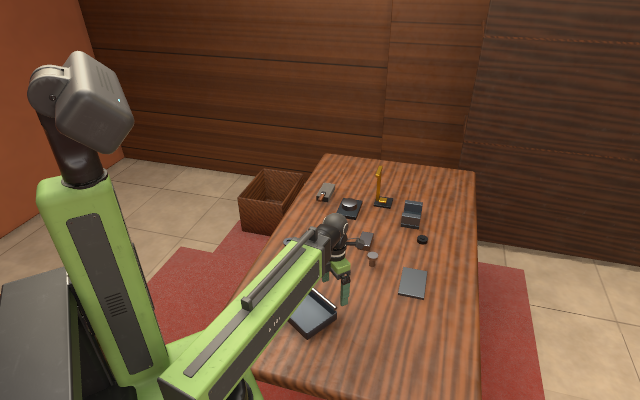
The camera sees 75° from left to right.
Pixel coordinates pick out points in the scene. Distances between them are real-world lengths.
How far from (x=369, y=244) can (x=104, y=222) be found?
1107 millimetres

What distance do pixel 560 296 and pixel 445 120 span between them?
1329 millimetres

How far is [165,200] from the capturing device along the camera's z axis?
3401 mm

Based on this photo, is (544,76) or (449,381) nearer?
(449,381)

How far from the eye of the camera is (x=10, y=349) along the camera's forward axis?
0.63 meters

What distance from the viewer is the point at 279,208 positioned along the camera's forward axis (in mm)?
2802

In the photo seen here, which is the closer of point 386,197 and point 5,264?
point 386,197

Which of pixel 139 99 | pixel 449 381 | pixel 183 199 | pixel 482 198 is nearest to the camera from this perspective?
pixel 449 381

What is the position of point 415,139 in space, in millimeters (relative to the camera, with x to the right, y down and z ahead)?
(699, -443, 3032)

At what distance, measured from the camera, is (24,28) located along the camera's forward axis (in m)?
2.92

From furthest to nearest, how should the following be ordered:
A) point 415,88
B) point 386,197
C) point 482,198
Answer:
point 415,88
point 482,198
point 386,197

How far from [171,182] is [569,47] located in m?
3.06

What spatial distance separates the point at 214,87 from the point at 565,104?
8.128 ft

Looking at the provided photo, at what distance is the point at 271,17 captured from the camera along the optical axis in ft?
9.59

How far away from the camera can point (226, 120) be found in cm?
348.1

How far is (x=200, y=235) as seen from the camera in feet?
9.84

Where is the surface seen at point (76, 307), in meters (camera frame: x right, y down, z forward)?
(-0.440, 0.194, 0.749)

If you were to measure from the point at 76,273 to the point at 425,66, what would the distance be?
2.53 meters

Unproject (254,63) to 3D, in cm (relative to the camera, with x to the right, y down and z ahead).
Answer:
(-49.7, -103.5, 314.0)

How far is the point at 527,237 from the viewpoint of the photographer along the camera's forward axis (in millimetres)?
2706

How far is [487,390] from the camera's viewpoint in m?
1.95

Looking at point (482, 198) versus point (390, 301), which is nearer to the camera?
point (390, 301)

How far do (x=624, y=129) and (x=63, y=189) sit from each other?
8.467 ft
